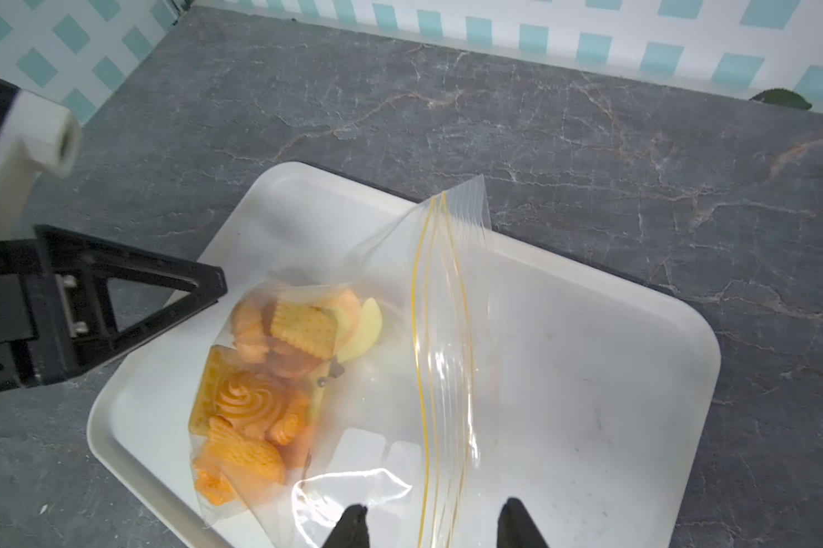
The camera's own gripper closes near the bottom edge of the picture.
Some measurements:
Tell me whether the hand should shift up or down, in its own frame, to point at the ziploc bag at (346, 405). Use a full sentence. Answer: To aim directly at the ziploc bag at (346, 405), the end effector must shift, in its own frame, down.
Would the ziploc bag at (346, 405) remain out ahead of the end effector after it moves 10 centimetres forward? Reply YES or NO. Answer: YES
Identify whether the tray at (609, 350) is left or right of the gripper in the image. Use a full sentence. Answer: To reach the tray at (609, 350), the hand has to go right.
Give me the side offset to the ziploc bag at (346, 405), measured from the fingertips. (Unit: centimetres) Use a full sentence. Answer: For the fingers to line up with the ziploc bag at (346, 405), the hand should shift 5.8 centimetres to the left.
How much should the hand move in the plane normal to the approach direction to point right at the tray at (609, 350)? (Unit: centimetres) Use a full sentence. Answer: The in-plane displacement from the gripper axis to the tray at (609, 350) amounts to 11.8 centimetres to the right and 3.7 centimetres down.
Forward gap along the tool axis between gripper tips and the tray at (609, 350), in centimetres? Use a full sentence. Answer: The along-axis distance from the fingertips to the tray at (609, 350) works out to 15.0 centimetres.
